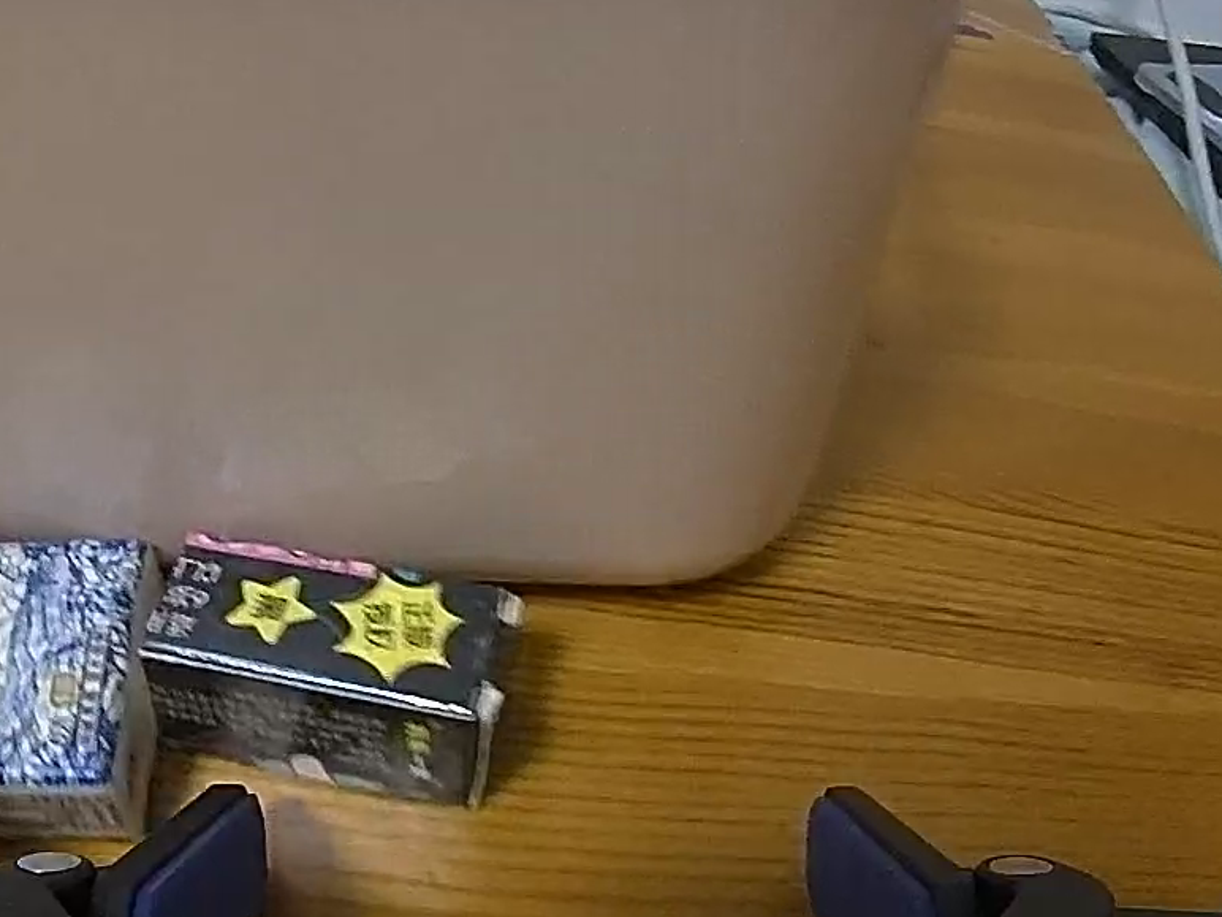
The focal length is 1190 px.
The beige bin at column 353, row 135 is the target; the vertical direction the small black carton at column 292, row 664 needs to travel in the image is up.
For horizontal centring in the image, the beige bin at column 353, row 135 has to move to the right.
